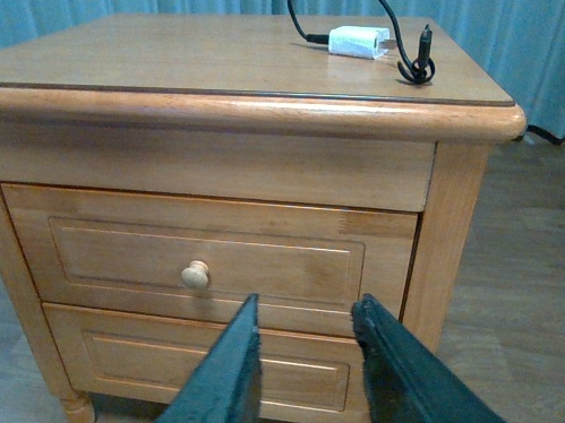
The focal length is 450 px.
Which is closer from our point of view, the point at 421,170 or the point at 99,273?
the point at 421,170

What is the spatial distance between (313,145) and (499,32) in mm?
1288

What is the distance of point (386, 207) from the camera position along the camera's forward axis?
1.170ft

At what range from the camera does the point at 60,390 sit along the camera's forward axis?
1.819 ft

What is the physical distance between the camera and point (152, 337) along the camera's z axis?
0.477 m

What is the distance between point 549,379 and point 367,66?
2.006 ft

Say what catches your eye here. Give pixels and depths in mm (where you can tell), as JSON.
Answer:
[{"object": "wooden nightstand", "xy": [444, 221], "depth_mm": 355}, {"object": "drawer", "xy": [207, 261], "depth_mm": 411}, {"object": "white charger box", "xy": [359, 40], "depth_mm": 404}, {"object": "counter", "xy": [162, 53]}]

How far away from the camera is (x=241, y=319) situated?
8.8 centimetres

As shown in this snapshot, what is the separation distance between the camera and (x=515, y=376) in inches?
28.27

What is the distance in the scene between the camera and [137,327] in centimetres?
47.0

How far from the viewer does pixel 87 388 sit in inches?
21.44

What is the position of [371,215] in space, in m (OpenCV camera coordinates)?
(0.071, 0.003, 0.364)

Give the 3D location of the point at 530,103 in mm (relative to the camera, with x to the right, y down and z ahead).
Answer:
(792, -346, 1459)

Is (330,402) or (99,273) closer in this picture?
(99,273)

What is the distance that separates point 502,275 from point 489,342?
19.7cm

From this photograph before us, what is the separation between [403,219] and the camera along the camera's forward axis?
0.362 meters

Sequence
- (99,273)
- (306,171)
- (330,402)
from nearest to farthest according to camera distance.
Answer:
(306,171), (99,273), (330,402)

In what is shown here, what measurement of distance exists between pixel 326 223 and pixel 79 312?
28.6 centimetres
